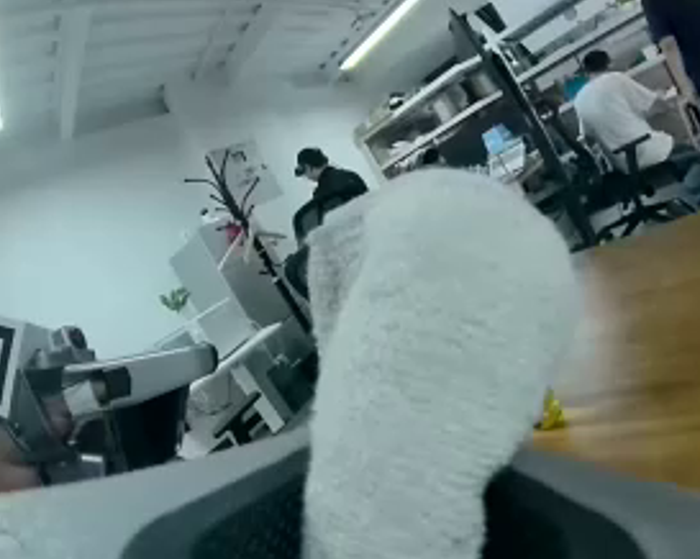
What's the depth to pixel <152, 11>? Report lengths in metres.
2.11 meters
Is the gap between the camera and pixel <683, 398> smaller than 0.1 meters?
nope
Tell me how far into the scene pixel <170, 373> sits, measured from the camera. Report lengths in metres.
0.25 meters
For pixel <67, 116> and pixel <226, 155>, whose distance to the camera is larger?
pixel <226, 155>
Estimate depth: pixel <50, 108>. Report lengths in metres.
2.39 meters
